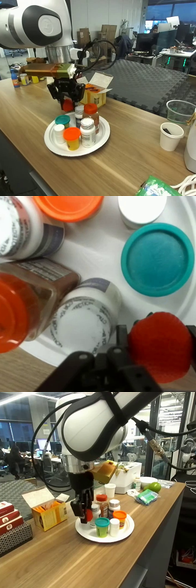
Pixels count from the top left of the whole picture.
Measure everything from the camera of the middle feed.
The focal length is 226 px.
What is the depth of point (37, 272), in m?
0.16
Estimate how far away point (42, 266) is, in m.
0.18
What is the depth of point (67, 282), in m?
0.18
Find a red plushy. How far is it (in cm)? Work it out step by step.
Location: (162, 351)
Edge pixels: (137, 322), (188, 369)
Span in the image = sqrt((188 - 137)^2 + (369 - 322)^2) = 69 px
Physical span ≈ 4.4 cm
Distance = focal length * physical span / span in the image = 226 * 4.4 / 69 = 14.4 cm
